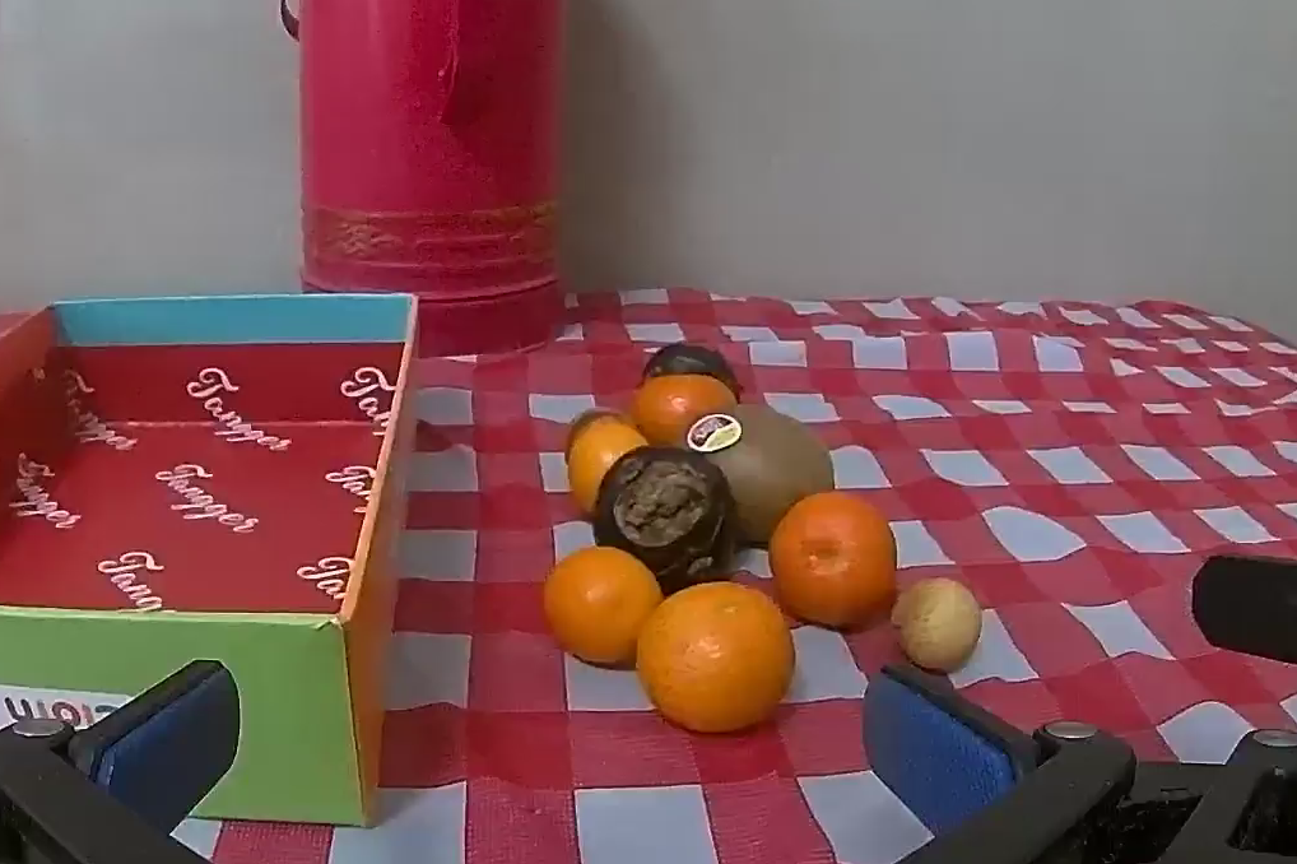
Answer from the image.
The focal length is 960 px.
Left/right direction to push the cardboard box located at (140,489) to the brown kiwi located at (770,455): right.
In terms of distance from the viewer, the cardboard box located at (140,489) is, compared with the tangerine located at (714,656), farther.
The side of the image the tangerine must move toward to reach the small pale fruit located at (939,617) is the right.
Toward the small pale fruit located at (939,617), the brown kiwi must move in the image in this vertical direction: down.
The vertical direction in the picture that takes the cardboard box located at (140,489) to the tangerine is down.
